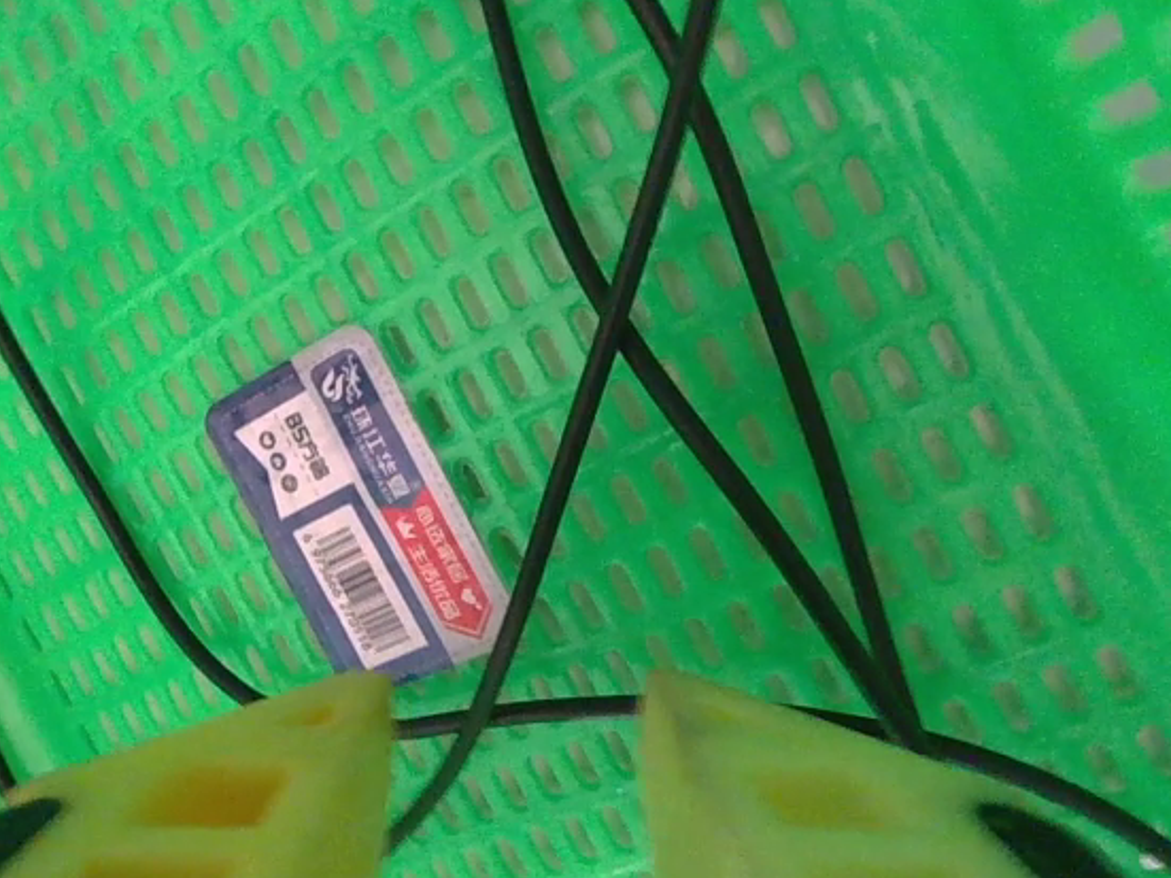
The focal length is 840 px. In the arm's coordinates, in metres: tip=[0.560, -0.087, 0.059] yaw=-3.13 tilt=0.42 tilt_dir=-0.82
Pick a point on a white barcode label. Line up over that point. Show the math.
White barcode label: pixel (379, 626)
Where the gripper would land: (578, 607)
Gap right in the image ≈ -0.032 m
Gap up in the image ≈ -0.007 m
Image right, in the arm's axes = (cos(yaw), sin(yaw)) = (cos(-3.13), sin(-3.13)) = (-1.000, -0.012)
Image up, in the arm's axes = (-sin(yaw), cos(yaw)) = (0.012, -1.000)
Move = gap right * image right + gap up * image up = -0.032 * (-1.000, -0.012) + (-0.007) * (0.012, -1.000) = (0.032, 0.007) m
Goal = tip + move = (0.560, -0.087) + (0.032, 0.007) = (0.592, -0.080) m
Length of the move = sqrt(0.032^2 + 0.007^2) = 0.033 m
Lined up before the move (within 0.02 m)? 0.033 >= 0.02, so no
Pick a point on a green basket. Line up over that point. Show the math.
Green basket: pixel (234, 147)
Where the gripper would land: (578, 607)
Gap right in the image ≈ -0.054 m
Gap up in the image ≈ 0.068 m
Image right, in the arm's axes = (cos(yaw), sin(yaw)) = (cos(-3.13), sin(-3.13)) = (-1.000, -0.012)
Image up, in the arm's axes = (-sin(yaw), cos(yaw)) = (0.012, -1.000)
Move = gap right * image right + gap up * image up = -0.054 * (-1.000, -0.012) + 0.068 * (0.012, -1.000) = (0.055, -0.067) m
Goal = tip + move = (0.560, -0.087) + (0.055, -0.067) = (0.615, -0.154) m
Length of the move = sqrt(0.055^2 + (-0.067)^2) = 0.087 m
Lined up before the move (within 0.02 m)? 0.087 >= 0.02, so no
